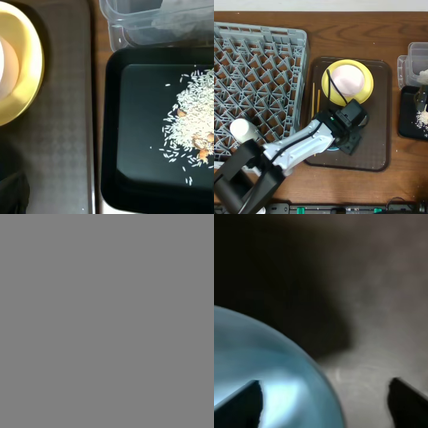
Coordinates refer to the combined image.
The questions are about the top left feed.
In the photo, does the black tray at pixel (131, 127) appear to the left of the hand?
nope
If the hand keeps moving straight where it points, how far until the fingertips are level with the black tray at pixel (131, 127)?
The black tray at pixel (131, 127): 16.7 cm.
